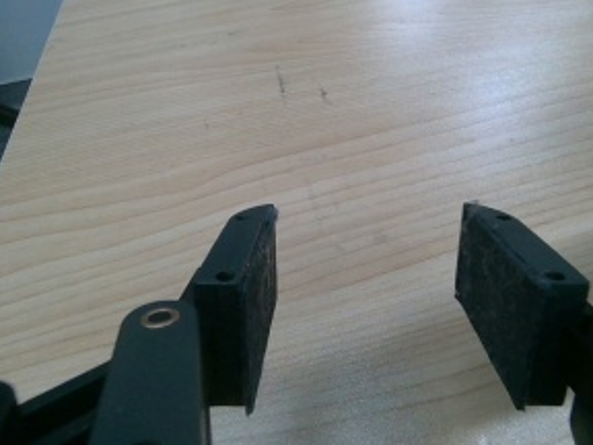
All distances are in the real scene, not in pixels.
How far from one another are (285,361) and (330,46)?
0.20 m

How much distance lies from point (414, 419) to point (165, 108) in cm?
20.1

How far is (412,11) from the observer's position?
0.29 meters

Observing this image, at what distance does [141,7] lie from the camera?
346 mm

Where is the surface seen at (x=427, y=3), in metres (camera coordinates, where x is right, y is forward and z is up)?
(0.089, 0.294, 0.148)

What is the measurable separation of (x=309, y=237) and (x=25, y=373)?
108mm

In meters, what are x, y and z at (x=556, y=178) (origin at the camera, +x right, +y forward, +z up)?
(0.108, 0.178, 0.018)

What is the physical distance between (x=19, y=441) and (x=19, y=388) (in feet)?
0.35

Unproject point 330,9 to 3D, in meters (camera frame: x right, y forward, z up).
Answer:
(0.024, 0.305, 0.148)

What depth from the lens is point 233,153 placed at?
21.6 centimetres

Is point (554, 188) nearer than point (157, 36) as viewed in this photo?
Yes

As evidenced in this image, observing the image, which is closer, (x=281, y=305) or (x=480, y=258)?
(x=480, y=258)

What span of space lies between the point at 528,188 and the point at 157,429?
17.1 cm

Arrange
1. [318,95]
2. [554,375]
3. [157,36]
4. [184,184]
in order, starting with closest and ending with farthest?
[554,375] → [184,184] → [318,95] → [157,36]

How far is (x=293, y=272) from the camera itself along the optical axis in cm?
16.6

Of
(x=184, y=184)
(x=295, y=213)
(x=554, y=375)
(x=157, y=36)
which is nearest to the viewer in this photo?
(x=554, y=375)

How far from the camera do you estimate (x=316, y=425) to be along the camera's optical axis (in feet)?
0.43

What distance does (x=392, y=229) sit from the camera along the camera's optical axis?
173mm

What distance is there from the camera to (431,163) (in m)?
0.19

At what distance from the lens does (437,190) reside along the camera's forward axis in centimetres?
18.3

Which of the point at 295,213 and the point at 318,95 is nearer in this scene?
the point at 295,213

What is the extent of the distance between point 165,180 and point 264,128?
55mm

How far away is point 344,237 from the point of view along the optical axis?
0.567ft
